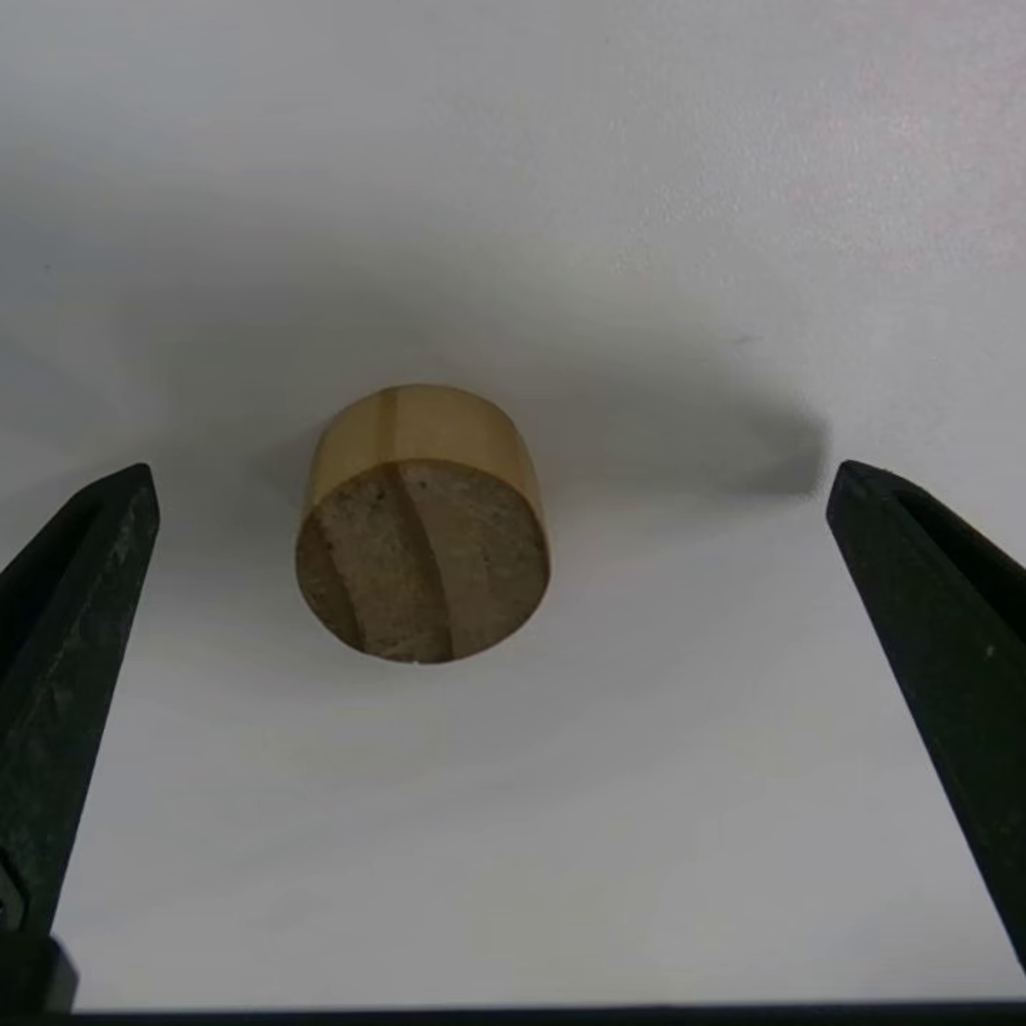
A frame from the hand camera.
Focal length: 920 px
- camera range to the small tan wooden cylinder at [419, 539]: 11 cm
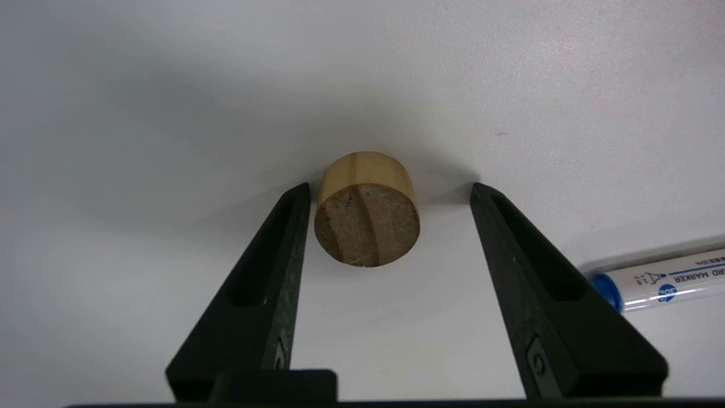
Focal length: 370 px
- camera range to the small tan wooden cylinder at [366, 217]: 11 cm
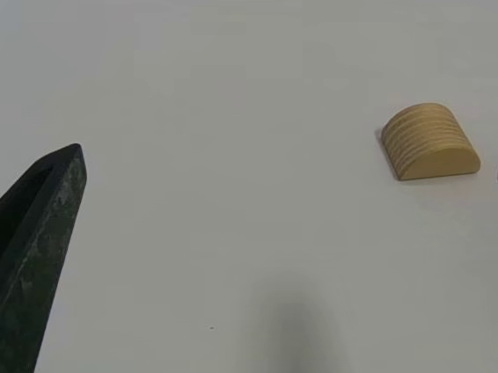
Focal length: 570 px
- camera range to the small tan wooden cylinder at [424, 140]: 24 cm
